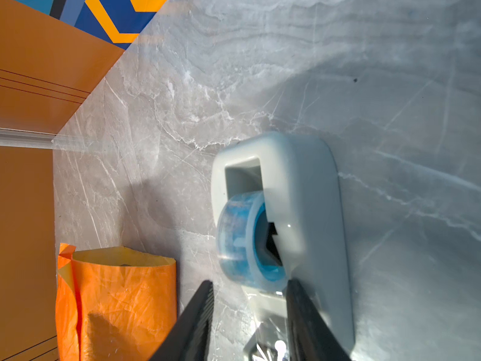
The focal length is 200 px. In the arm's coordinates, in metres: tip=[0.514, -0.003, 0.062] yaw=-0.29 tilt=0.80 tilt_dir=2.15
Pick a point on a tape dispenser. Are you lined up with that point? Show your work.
Tape dispenser: pixel (304, 194)
Spot straight below the gripper: (297, 259)
Gap right in the image: about 0.023 m
Gap up in the image: about 0.043 m
Image right, in the arm's axes = (cos(yaw), sin(yaw)) = (cos(-0.29), sin(-0.29)) = (0.958, -0.286)
Image up, in the arm's axes = (-sin(yaw), cos(yaw)) = (0.286, 0.958)
Move = gap right * image right + gap up * image up = 0.023 * (0.958, -0.286) + 0.043 * (0.286, 0.958) = (0.034, 0.035) m
New position = tip + move = (0.514, -0.003) + (0.034, 0.035) = (0.548, 0.032) m
Length of the move = sqrt(0.034^2 + 0.035^2) = 0.049 m
Lined up (within 0.02 m)? 0.049 >= 0.02, so no
